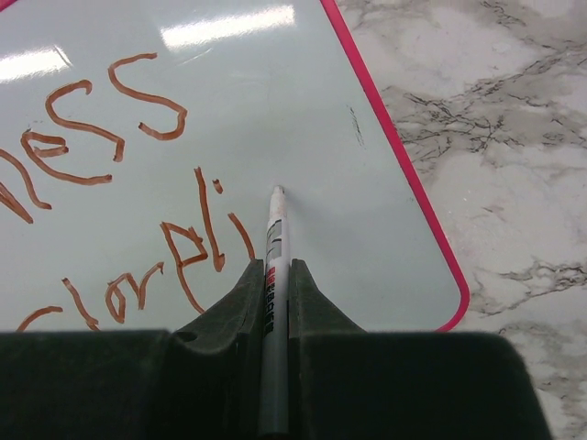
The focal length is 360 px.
Query: Check if the spot at pixel (556, 182) is closer to camera than the spot at pixel (151, 227). Format: JSON
Result: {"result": false}
Query: the depth at the spot at pixel (85, 189)? In m, please. Format: JSON
Result: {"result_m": 0.171}
Query: Taking 0.4 m as the threshold, is the spot at pixel (247, 46) beyond it from the camera? Format: JSON
Result: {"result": false}
